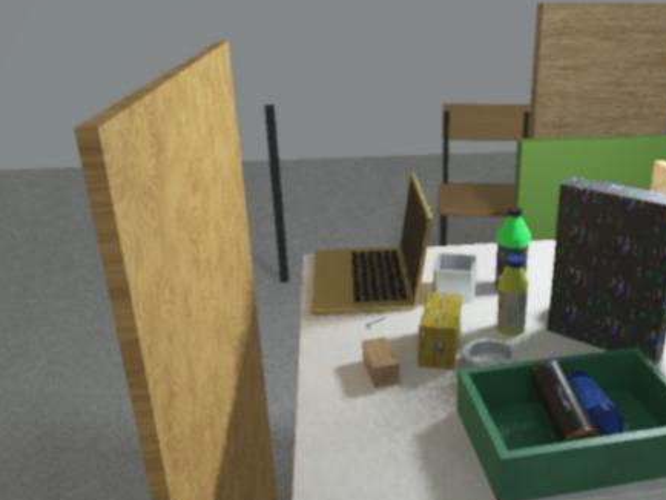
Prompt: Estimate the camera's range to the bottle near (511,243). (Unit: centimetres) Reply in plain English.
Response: It's about 127 centimetres away.

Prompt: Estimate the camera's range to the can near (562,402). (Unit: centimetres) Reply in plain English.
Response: It's about 84 centimetres away.

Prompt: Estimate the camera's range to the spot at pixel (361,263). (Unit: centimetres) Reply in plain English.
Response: It's about 148 centimetres away.

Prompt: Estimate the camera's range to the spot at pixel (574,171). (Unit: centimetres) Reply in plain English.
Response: It's about 229 centimetres away.

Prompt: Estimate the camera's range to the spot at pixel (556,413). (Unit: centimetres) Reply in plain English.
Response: It's about 83 centimetres away.

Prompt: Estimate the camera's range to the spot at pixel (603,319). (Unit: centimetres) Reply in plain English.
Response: It's about 108 centimetres away.

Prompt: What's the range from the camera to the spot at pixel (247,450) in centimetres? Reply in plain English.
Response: The camera is 135 centimetres from the spot at pixel (247,450).

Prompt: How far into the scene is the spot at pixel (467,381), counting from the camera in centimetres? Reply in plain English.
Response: It's about 91 centimetres away.

